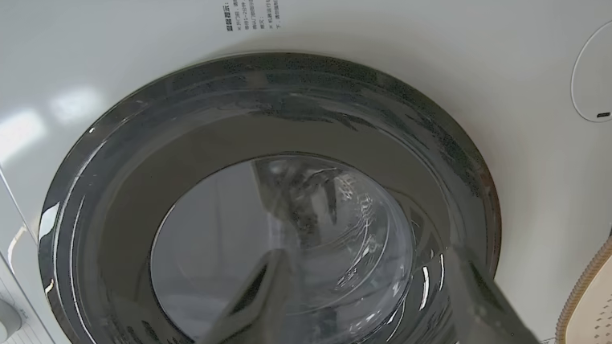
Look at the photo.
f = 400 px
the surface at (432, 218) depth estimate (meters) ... 0.404
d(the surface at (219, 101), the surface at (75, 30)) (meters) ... 0.125
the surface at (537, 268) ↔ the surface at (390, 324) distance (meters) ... 0.212
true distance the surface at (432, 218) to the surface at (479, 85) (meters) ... 0.144
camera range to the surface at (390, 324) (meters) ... 0.503
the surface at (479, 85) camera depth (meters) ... 0.380
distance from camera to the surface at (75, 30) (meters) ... 0.338
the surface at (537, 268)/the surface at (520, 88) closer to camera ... surface at (520, 88)
